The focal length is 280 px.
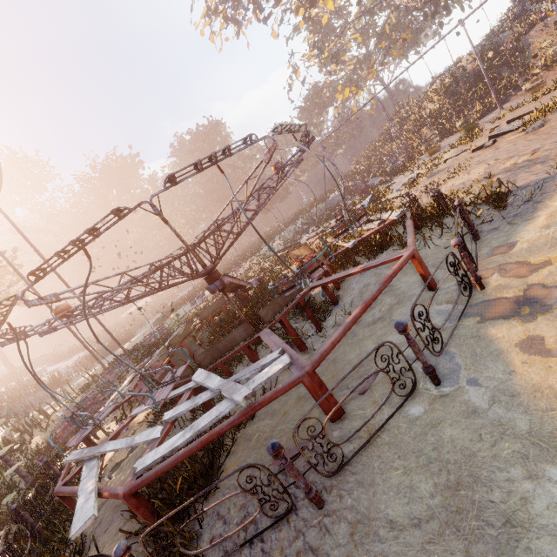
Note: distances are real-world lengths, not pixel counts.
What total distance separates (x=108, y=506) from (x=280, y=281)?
577 cm

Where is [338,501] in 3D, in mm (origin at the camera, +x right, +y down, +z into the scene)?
(640, 2395, 2988)

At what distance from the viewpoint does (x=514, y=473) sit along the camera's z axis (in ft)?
7.64

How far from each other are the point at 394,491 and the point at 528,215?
5.72 metres

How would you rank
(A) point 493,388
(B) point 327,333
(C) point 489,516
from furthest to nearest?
(B) point 327,333, (A) point 493,388, (C) point 489,516

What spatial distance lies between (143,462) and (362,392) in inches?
139

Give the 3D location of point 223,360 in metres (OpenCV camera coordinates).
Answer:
(-1.27, 1.88, 6.38)

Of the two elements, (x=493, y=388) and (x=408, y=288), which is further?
(x=408, y=288)

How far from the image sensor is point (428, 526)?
2.36m

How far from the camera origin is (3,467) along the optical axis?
10820 mm

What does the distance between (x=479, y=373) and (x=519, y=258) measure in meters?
2.55

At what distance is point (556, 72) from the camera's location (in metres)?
19.0

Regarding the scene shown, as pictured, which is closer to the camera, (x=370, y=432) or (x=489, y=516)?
(x=489, y=516)

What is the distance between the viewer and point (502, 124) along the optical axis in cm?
1502

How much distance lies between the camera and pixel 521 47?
20906 mm

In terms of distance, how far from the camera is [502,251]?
16.7ft

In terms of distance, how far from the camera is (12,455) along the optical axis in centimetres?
1162

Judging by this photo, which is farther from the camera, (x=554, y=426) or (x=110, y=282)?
(x=110, y=282)

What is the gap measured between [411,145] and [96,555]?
3376 cm

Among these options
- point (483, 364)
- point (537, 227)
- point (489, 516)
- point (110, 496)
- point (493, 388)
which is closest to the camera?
point (489, 516)

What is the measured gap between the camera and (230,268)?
28.3 m

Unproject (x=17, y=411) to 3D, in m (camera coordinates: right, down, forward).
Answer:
(-22.39, 11.40, 23.92)

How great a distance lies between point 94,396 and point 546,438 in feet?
24.9
